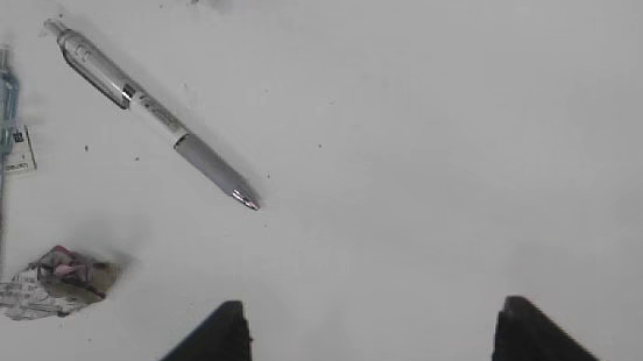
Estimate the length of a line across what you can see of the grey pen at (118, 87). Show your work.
True size ≈ 15.2 cm
Opposite edges: (45, 22), (255, 209)
Size in the image = √((255 - 45)² + (209 - 22)²) = 281 px
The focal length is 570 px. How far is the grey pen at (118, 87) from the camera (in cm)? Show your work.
Distance = focal length · true size / size in the image = 570 · 15.2 / 281 = 30.8 cm
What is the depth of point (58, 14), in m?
0.314
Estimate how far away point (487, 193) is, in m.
0.314
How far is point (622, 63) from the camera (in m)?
0.299
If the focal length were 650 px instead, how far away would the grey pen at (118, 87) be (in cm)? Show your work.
Distance = focal length · true size / size in the image = 650 · 15.2 / 281 = 35.2 cm
